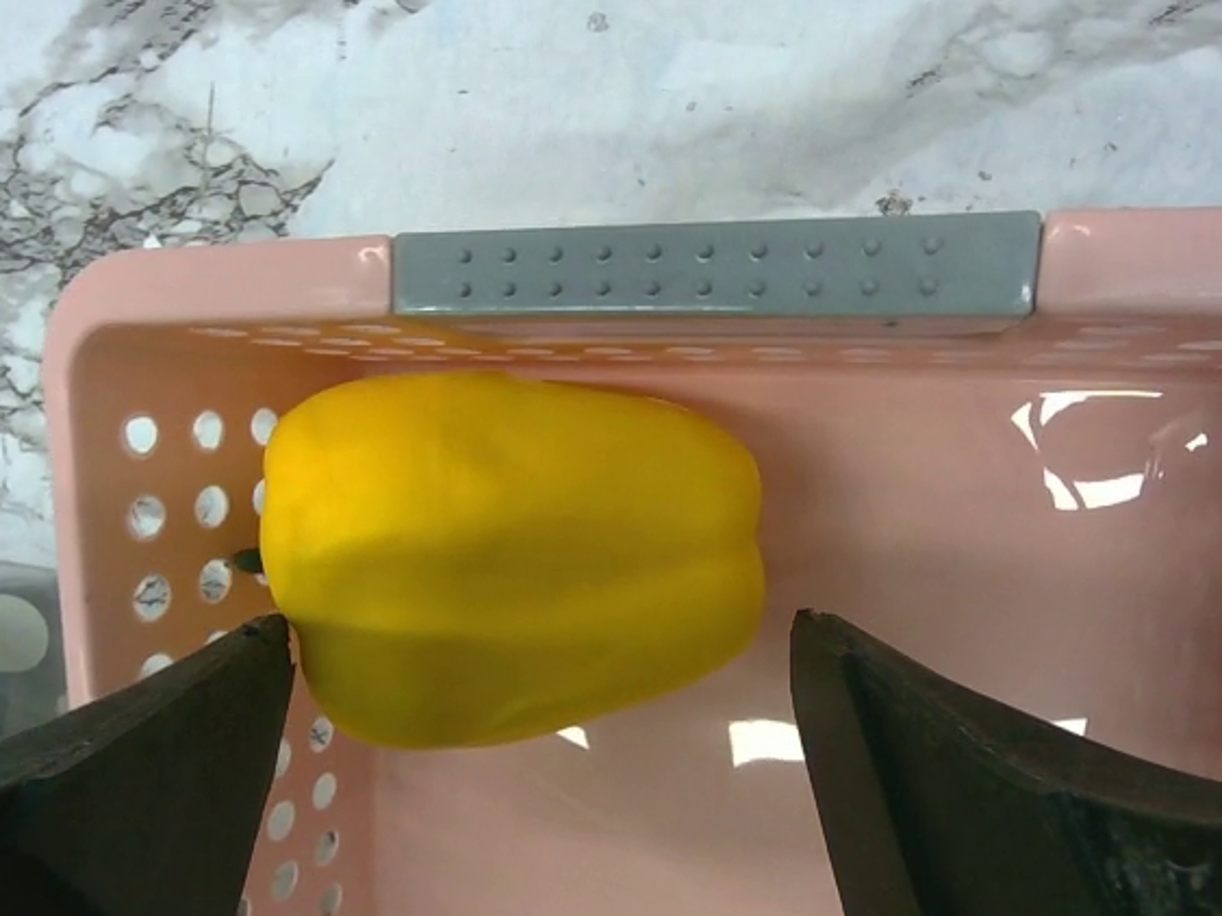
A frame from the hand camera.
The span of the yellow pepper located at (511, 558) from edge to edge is 8.7 cm.
